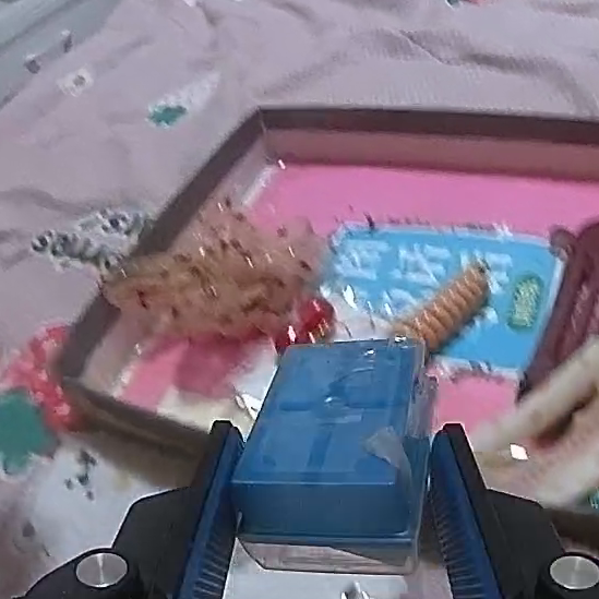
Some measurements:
The blue box seen at (333,465) less wide than 14 millimetres? -> no
How far away does the blue box seen at (333,465) sit from the point where this was shot? -> approximately 104 millimetres
